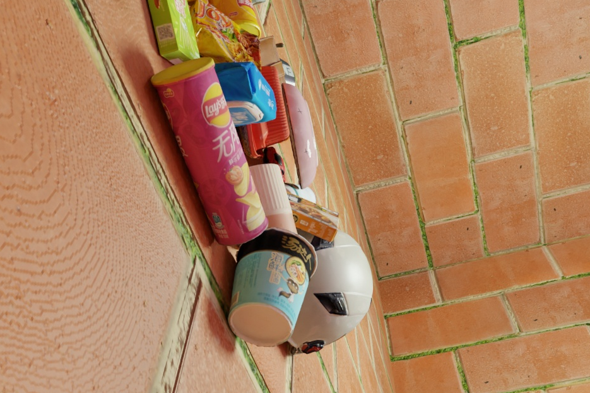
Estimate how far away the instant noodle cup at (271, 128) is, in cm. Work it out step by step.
Edges: (261, 67), (274, 144)
True size across the view ≈ 13.2 cm
Size in pixels = √((274 − 261)² + (144 − 67)²) = 78 px
Focal length ≈ 580 px
Distance = focal length × true size / size in pixels = 580 × 13.2 / 78 = 98.2 cm
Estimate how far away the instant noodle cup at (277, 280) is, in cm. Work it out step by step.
Edges: (271, 228), (271, 346)
True size across the view ≈ 14.8 cm
Size in pixels = 346 − 228 = 118 px
Distance = focal length × true size / size in pixels = 580 × 14.8 / 118 = 72.7 cm
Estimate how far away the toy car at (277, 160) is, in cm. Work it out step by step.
Edges: (264, 148), (283, 182)
True size across the view ≈ 7.7 cm
Size in pixels = √((283 − 264)² + (182 − 148)²) = 39 px
Distance = focal length × true size / size in pixels = 580 × 7.7 / 39 = 114.5 cm
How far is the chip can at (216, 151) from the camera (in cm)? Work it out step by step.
Edges: (178, 63), (251, 239)
True size across the view ≈ 22.1 cm
Size in pixels = √((251 − 178)² + (239 − 63)²) = 191 px
Distance = focal length × true size / size in pixels = 580 × 22.1 / 191 = 67.1 cm
